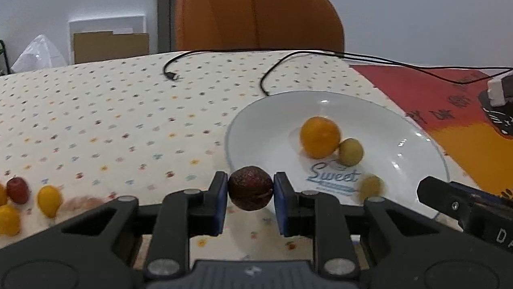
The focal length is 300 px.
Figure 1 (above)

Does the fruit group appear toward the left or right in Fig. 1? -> left
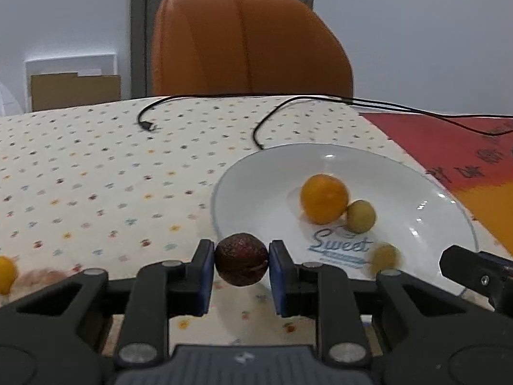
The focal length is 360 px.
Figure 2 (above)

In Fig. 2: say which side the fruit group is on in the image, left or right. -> left
